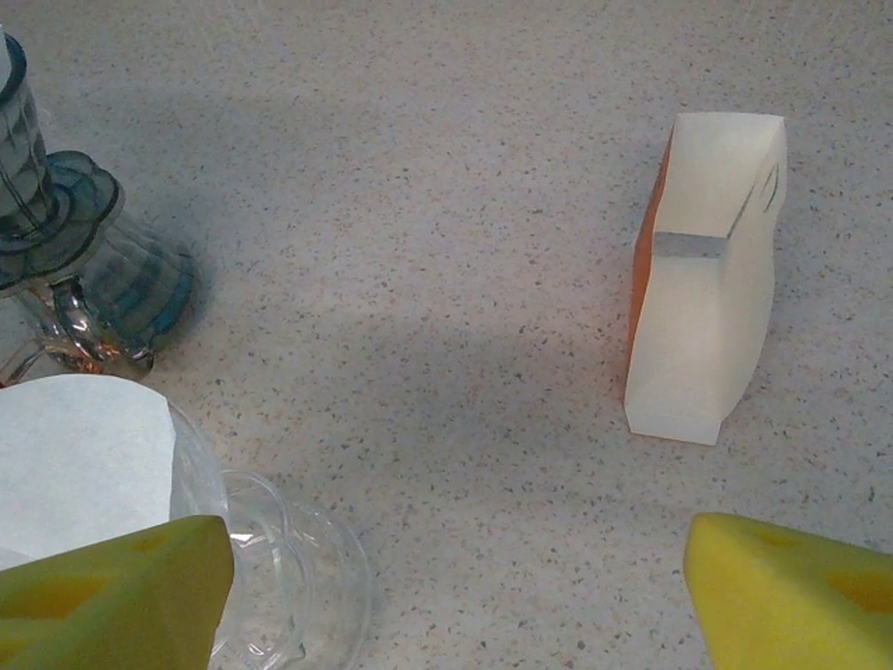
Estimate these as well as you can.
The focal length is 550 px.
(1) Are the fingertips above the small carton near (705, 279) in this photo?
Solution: No.
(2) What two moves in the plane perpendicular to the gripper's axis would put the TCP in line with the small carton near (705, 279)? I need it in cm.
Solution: The gripper should go 16.1cm right and 4.6cm down.
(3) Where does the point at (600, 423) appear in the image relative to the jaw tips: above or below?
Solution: In the image, the point at (600, 423) is above the jaw tips.
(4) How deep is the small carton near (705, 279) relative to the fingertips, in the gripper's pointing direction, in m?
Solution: 0.260m or so.
